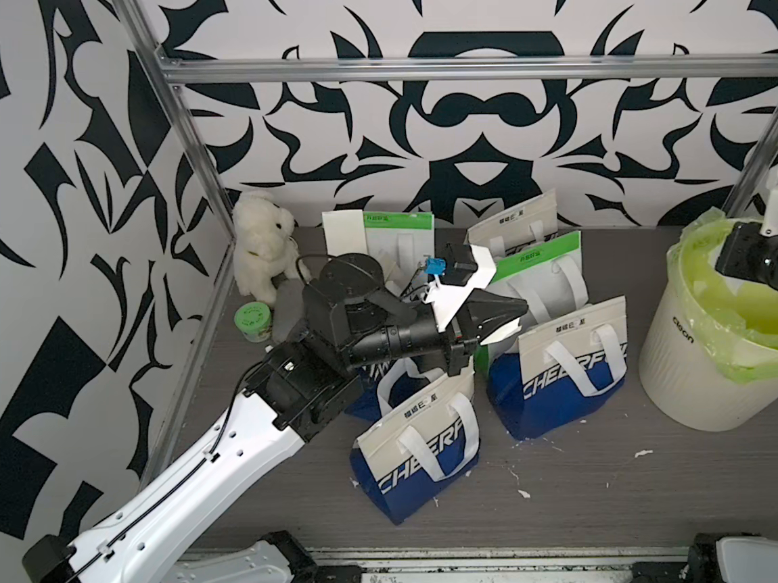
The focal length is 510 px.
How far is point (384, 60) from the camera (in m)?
0.97
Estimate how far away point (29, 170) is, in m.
0.68
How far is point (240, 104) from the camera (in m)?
1.03
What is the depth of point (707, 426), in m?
0.92
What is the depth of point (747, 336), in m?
0.68
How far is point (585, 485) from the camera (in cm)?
86.1
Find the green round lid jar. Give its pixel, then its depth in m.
(254, 322), 1.008 m
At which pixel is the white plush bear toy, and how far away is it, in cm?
(266, 246), 97.5 cm
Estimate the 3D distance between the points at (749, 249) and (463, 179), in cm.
70.1
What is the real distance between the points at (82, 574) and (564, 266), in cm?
69.9
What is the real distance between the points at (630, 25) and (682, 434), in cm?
73.8
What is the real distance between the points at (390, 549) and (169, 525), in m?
0.48
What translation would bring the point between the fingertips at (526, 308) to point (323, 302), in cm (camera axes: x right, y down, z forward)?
-19.1, -1.1, -12.9
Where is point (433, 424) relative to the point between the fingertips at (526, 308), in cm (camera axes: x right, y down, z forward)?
-11.0, 16.6, 13.3
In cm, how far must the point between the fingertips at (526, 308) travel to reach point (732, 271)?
25.5
